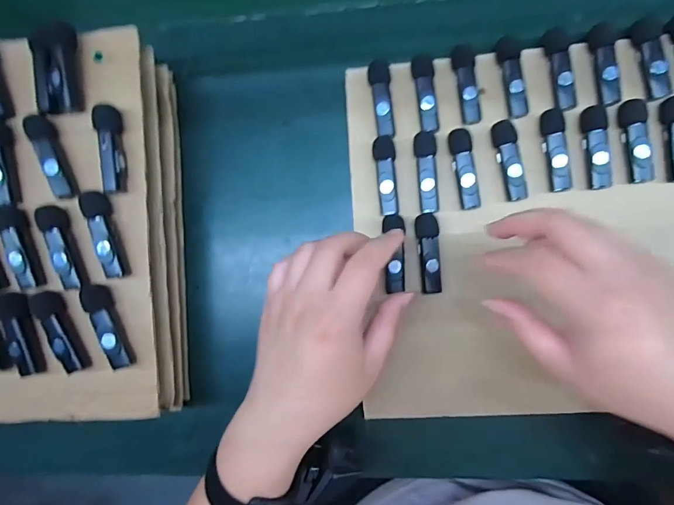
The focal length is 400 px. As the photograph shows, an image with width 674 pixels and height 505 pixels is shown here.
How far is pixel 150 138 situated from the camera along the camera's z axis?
12.25 inches

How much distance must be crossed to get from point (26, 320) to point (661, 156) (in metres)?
0.505

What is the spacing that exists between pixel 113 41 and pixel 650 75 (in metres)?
0.415

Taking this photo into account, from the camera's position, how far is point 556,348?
22.5 cm

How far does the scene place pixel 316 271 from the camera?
24.9 centimetres

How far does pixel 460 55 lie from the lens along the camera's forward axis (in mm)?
330

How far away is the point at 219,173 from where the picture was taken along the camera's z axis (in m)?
0.360

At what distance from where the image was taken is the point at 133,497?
102.1 cm

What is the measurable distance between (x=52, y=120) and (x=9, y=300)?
0.141 meters

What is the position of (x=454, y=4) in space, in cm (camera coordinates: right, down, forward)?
(10.5, -22.1, 35.6)

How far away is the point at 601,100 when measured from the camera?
31.9 centimetres

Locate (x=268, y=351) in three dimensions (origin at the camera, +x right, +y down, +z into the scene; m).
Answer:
(-0.044, 0.064, 0.256)

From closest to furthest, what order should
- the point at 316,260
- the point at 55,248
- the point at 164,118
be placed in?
the point at 316,260 < the point at 55,248 < the point at 164,118

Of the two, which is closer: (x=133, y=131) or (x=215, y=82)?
(x=133, y=131)

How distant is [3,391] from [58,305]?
3.02 inches

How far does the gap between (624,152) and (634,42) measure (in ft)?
0.289

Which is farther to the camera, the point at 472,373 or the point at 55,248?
the point at 472,373

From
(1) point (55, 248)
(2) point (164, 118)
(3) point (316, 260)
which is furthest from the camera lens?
(2) point (164, 118)

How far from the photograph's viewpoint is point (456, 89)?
1.084ft

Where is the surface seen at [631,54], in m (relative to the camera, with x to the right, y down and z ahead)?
(0.238, -0.161, 0.322)

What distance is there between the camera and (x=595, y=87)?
0.322 metres

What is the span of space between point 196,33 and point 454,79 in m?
0.239
